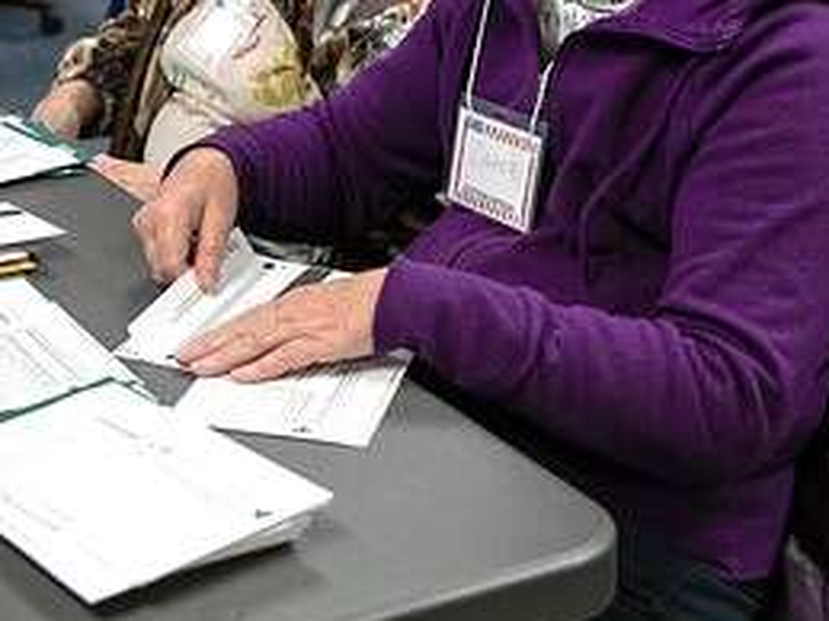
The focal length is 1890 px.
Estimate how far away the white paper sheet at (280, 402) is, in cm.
134.7
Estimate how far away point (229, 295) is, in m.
1.530
